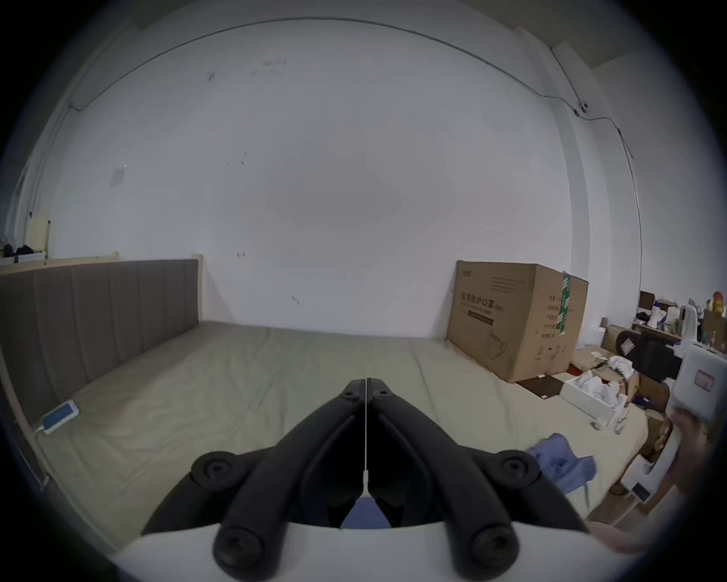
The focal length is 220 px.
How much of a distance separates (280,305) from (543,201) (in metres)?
2.110

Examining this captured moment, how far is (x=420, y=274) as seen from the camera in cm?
121.7

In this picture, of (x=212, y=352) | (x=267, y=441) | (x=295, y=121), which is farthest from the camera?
(x=295, y=121)

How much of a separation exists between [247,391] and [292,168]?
1.101 m

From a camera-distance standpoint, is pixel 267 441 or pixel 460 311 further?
pixel 460 311

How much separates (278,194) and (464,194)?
112.0cm

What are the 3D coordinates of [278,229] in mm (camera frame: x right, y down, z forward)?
(-459, -337, 1067)

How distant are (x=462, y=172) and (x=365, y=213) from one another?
28.05 inches

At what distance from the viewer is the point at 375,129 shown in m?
1.062

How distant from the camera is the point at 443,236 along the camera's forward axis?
1.204 m

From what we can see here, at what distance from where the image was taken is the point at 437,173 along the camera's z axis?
3.763 ft

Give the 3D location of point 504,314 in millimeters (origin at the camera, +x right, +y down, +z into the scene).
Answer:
(615, 99, 810)

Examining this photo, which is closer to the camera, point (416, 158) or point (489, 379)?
point (489, 379)

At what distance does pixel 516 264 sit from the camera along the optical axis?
76.2 centimetres

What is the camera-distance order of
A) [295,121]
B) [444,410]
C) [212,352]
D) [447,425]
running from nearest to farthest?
[447,425] → [444,410] → [212,352] → [295,121]

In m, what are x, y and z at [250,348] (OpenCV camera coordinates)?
(-0.476, 0.236, 0.808)

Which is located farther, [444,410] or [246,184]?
[246,184]

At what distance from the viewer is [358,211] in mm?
1118

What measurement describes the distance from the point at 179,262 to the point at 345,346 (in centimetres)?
91.6

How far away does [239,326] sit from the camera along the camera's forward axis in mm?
1056

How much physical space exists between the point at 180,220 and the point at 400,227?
134.2 cm

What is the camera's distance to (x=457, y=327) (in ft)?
3.864

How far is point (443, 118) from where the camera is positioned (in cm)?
109.7
